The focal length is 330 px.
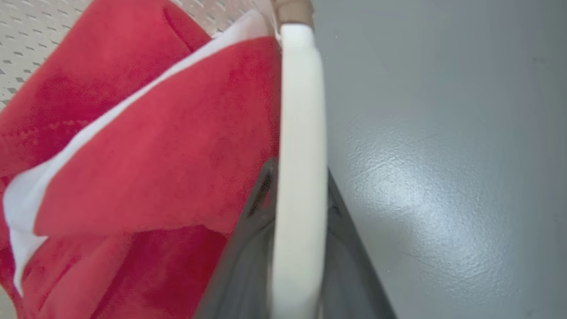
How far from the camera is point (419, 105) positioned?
20.4 centimetres

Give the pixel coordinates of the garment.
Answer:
[153,156]

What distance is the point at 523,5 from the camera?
0.629 feet

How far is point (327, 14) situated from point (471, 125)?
0.379 ft

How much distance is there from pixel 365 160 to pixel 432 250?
6.7 centimetres

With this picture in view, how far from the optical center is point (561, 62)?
18.6 centimetres

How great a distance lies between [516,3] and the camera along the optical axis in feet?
0.63

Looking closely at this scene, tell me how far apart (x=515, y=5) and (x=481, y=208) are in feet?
0.41

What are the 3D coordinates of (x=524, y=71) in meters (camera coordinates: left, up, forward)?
(-0.143, 0.052, 0.191)

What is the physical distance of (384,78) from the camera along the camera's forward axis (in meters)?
0.21

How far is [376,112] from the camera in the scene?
21.0 cm

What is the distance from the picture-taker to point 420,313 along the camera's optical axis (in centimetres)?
20.4

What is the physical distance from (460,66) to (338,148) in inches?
3.54

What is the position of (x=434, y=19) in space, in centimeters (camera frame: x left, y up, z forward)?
(-9.6, 8.8, 20.3)

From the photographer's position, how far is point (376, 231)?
0.681ft
